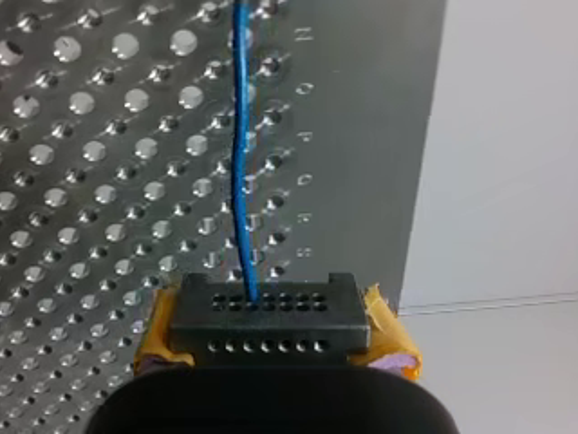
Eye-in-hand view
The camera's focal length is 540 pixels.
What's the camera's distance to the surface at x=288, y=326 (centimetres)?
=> The depth is 11.1 cm.
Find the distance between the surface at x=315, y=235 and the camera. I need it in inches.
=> Roughly 9.7 in from the viewpoint.
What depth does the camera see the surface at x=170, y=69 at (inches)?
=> 7.7 in from the camera.
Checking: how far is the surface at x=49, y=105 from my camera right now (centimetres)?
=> About 19.7 cm from the camera.
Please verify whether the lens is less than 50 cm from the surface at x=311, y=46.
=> Yep.
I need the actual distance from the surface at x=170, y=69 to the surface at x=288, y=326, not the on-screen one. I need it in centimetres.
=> Straight line: 12.0 cm.
